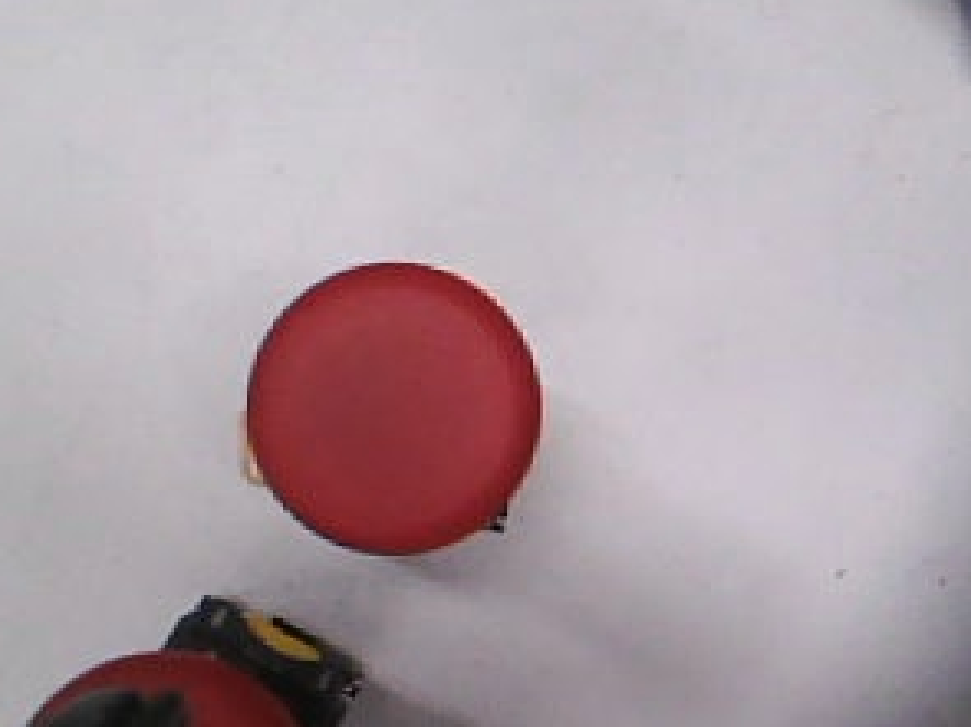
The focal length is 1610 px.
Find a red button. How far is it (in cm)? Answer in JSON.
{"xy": [393, 409], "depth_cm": 21.0}
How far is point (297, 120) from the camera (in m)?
0.287
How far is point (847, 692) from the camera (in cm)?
29.0
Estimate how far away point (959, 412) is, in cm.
29.6
